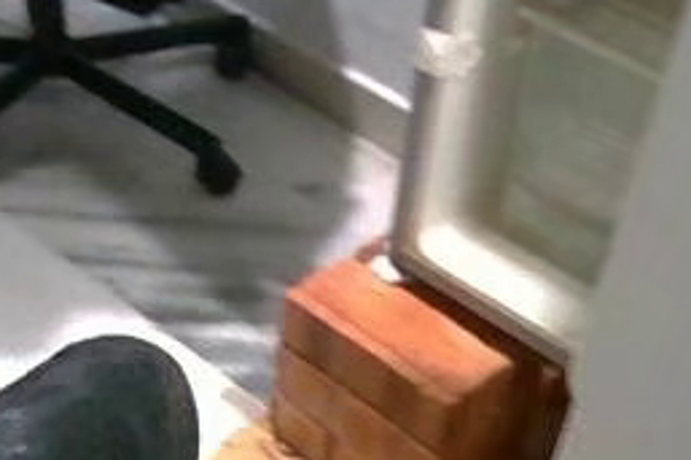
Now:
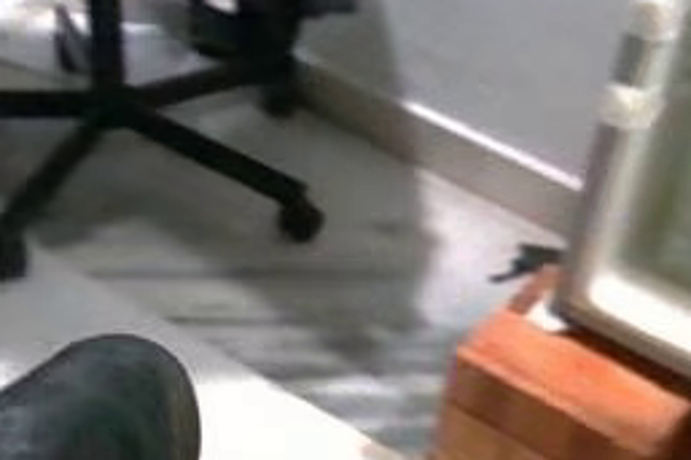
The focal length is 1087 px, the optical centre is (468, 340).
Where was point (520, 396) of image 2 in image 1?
[339, 340]
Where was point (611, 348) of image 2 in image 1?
[444, 302]
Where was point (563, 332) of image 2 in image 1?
[400, 283]
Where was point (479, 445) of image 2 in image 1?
[312, 389]
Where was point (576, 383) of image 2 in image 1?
[398, 331]
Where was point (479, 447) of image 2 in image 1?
[312, 392]
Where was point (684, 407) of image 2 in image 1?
[502, 363]
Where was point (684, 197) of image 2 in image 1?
[520, 153]
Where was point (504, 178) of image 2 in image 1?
hidden
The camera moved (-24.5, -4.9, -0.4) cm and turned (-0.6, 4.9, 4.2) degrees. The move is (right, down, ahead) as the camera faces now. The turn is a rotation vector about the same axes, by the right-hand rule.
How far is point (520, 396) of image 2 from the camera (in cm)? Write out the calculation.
Match in image 1: (339, 340)
Lens distortion: small
Corrected for the turn = (339, 340) rotated by (0.6, -4.9, -4.2) degrees = (244, 342)
Disparity in x = 244 − 520 = -276 px
Pixels from centre = 244 − 468 = -224 px
Depth = (focal length × move right − pixels from centre × move ahead) / disparity = (1087 × (-24.5) − (-224) × (-0.4)) / (-276) = (-26631.5 − 89.6) / (-276) = -26721.1 / (-276) = 96.8 cm
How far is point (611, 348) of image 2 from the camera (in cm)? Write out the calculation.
Match in image 1: (444, 302)
Lens distortion: small
Corrected for the turn = (444, 302) rotated by (0.6, -4.9, -4.2) degrees = (347, 296)
Disparity in x = 347 − 611 = -264 px
Pixels from centre = 347 − 468 = -121 px
Depth = (focal length × move right − pixels from centre × move ahead) / disparity = (1087 × (-24.5) − (-121) × (-0.4)) / (-264) = (-26631.5 − 48.4) / (-264) = -26679.9 / (-264) = 101.1 cm
